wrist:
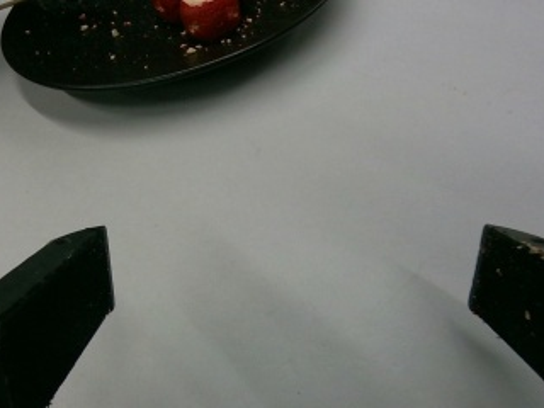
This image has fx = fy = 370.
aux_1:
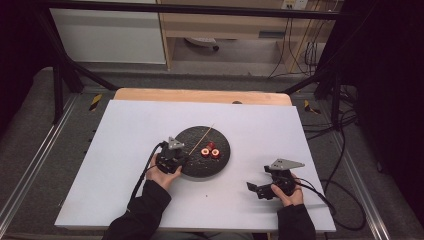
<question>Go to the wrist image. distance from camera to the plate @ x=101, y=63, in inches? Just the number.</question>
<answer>7.2</answer>
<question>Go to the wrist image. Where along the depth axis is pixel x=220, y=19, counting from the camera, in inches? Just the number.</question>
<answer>7.2</answer>
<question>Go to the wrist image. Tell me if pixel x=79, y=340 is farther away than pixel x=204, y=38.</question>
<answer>No</answer>
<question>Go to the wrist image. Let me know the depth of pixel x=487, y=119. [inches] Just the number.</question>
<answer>5.8</answer>
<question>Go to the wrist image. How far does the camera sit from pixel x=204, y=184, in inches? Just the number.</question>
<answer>5.8</answer>
